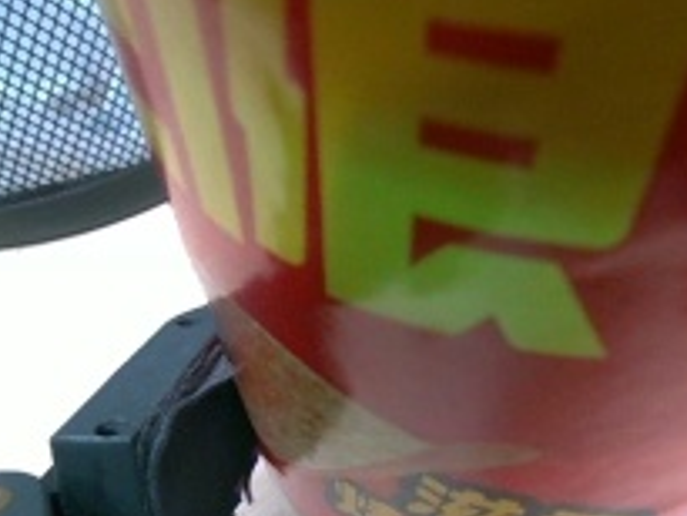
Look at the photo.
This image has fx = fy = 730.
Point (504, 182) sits 36 millimetres from the camera.
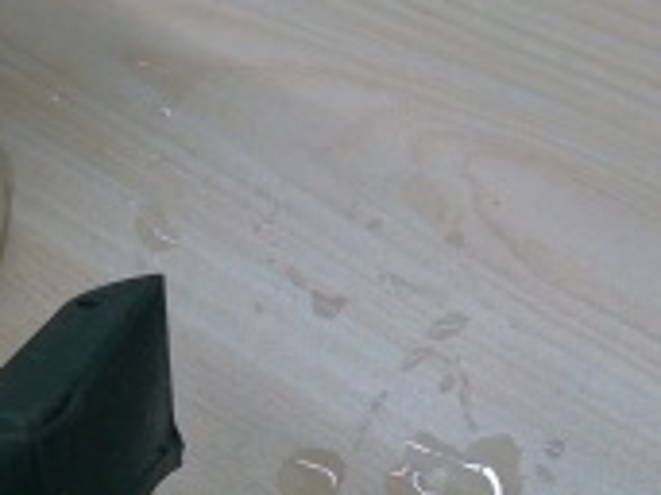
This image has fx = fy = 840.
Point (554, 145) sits 191 millimetres from the camera.
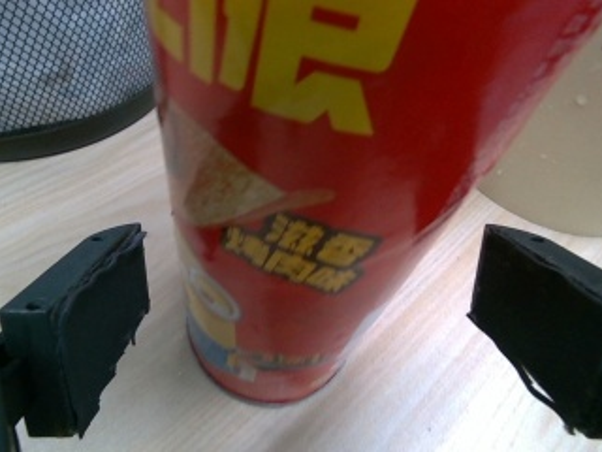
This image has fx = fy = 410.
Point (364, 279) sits 85 millimetres from the camera.
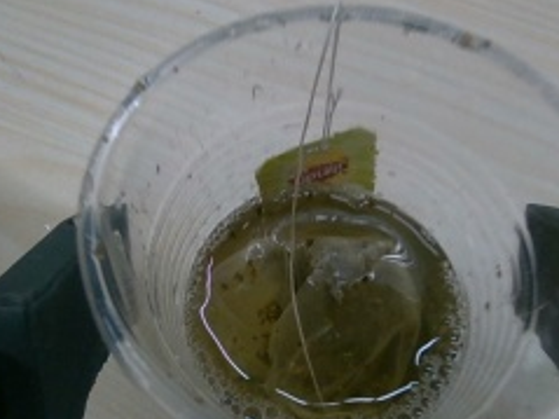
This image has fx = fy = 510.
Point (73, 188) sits 173 millimetres from the camera.
